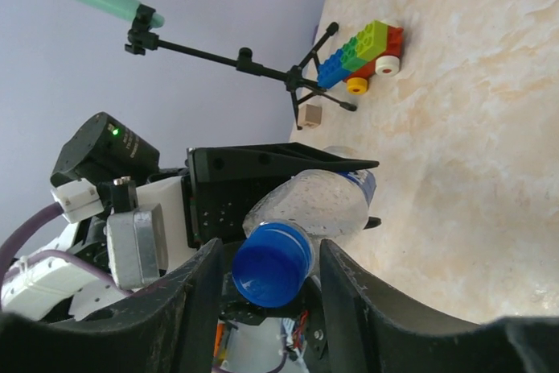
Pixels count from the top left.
[request] Where is the bottle located with respect to the camera? Answer as x, y, z in inches, with axes x right, y down, z forward.
[reply] (0.7, 0.3, 7.8)
